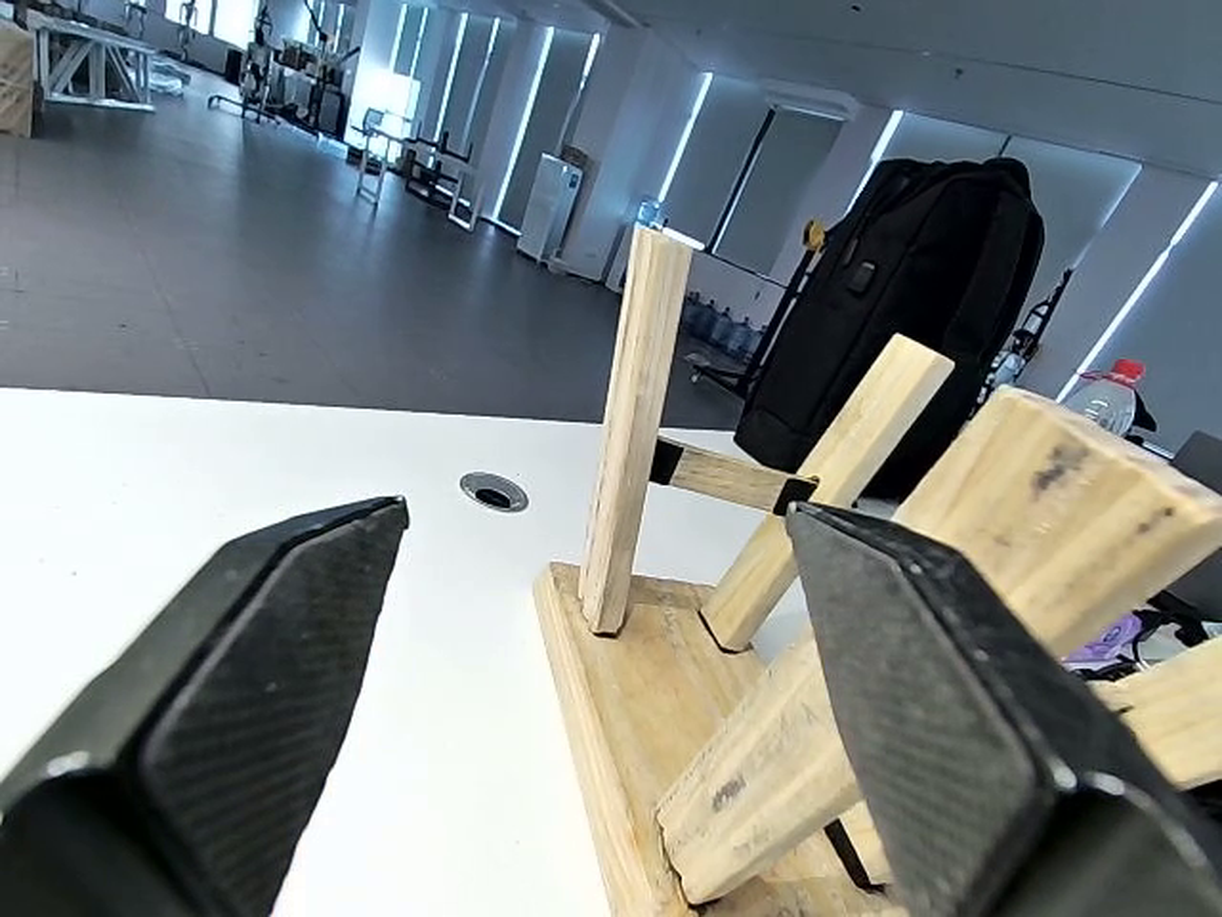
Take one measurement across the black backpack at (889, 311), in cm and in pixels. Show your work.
Actual size ≈ 26.1 cm
Opposite edges: (809, 272), (991, 362)
Apparent size = √((991 - 809)² + (362 - 272)²) = 203 px
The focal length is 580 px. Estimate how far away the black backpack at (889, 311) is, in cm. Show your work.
Distance from the camera = focal length × actual size / apparent size = 580 × 26.1 / 203 = 74.6 cm
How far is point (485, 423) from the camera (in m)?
0.584
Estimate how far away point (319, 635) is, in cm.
7.3
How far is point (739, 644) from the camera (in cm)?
36.5
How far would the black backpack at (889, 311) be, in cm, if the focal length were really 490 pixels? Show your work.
Distance from the camera = focal length × actual size / apparent size = 490 × 26.1 / 203 = 63.0 cm
